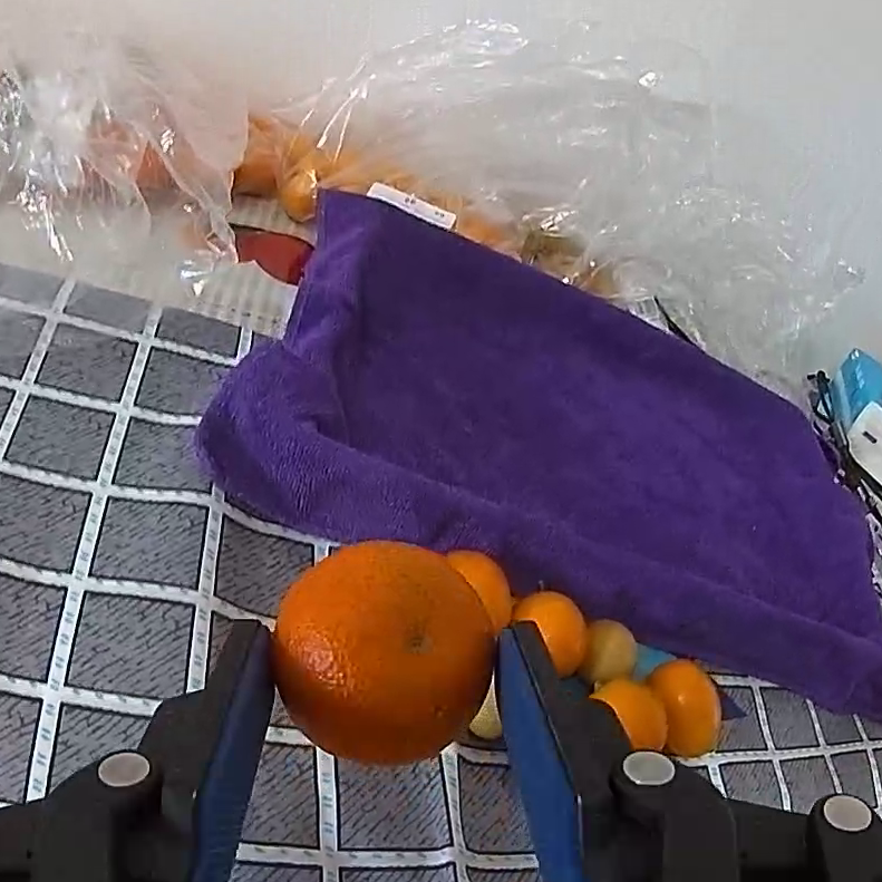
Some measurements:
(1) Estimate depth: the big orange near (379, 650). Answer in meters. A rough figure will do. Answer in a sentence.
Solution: I'd estimate 0.11 meters.
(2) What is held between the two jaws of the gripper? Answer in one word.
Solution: Orange
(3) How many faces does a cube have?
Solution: Six faces
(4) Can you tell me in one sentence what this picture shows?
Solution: A gripper holds an orange above a dark grey checked cloth, with a purple towel, more small orange and yellowish round items, and clear plastic bags behind it.
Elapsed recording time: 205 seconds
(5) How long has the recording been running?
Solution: The recording has been running for 205 seconds.
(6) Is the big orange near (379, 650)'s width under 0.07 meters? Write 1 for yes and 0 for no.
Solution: 1
